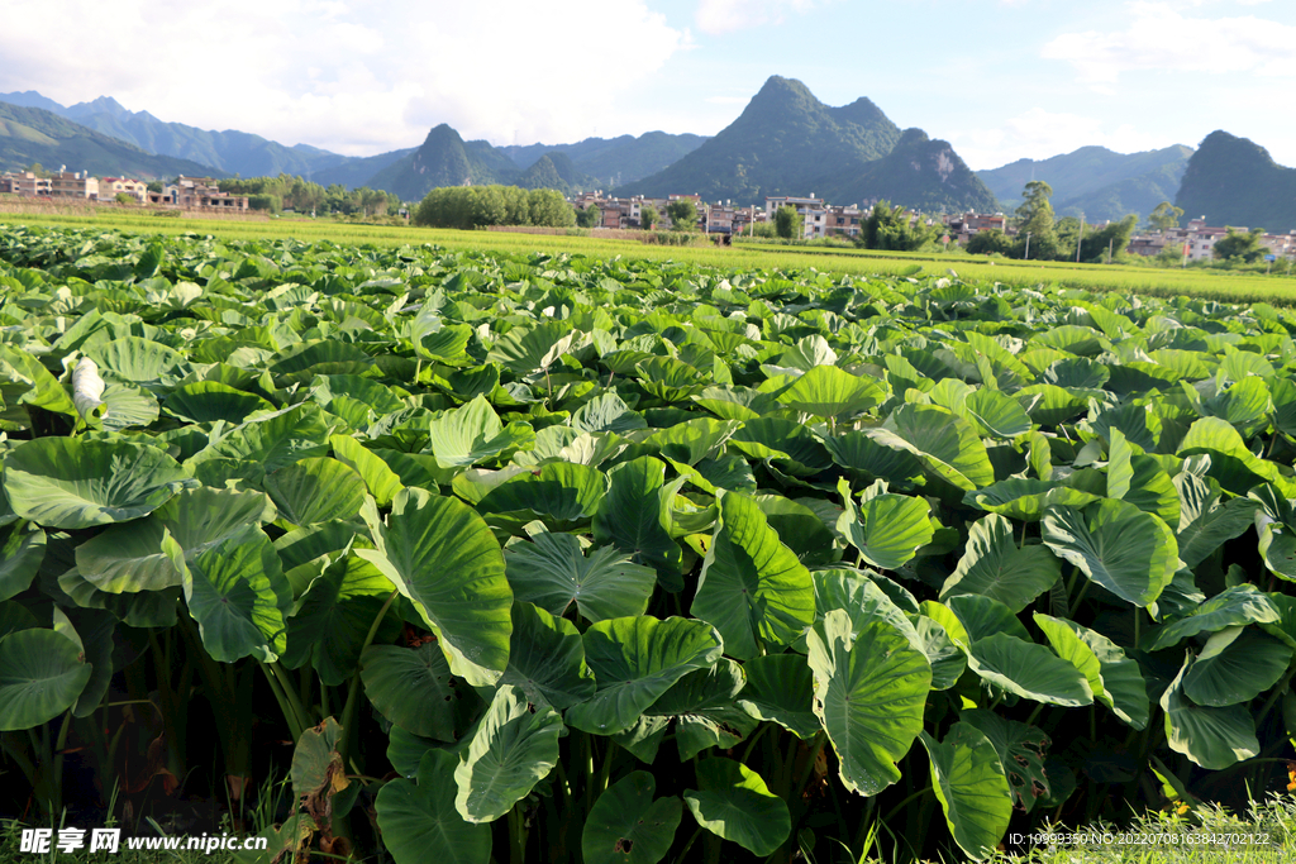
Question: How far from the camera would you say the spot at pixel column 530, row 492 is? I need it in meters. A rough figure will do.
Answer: approx. 2.06 meters

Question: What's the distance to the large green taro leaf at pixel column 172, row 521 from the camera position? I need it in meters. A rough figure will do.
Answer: approx. 2.04 meters

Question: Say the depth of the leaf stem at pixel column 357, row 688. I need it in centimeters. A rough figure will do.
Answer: approx. 204 centimeters

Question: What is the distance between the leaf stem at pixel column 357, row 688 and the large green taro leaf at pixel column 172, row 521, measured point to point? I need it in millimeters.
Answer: approx. 610 millimeters

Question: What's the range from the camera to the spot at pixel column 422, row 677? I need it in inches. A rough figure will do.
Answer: approx. 80 inches

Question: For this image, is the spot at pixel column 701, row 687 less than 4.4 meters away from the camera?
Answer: yep

